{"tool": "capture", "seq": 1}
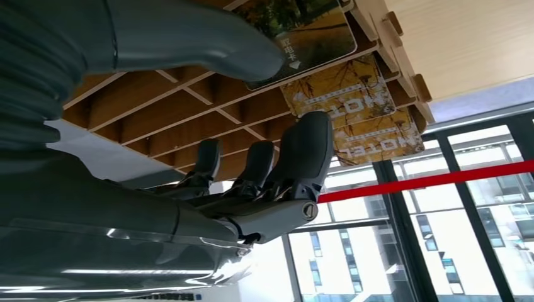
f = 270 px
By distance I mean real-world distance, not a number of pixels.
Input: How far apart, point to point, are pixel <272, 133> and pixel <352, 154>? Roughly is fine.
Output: 7 centimetres.
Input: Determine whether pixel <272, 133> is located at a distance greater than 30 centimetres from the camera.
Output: No.
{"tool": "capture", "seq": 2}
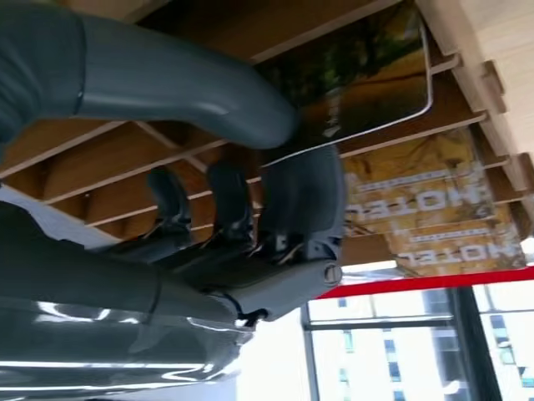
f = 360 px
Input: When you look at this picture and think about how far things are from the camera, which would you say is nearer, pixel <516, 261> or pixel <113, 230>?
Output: Pixel <516, 261>.
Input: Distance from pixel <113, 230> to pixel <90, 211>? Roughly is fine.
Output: 2 centimetres.
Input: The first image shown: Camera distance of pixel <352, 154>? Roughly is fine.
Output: 22 centimetres.
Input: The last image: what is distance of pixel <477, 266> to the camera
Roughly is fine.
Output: 19 centimetres.
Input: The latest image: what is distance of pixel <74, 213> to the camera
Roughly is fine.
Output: 20 centimetres.
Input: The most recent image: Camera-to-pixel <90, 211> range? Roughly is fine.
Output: 20 centimetres.
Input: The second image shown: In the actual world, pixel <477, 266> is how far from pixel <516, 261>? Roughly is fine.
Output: 2 centimetres.
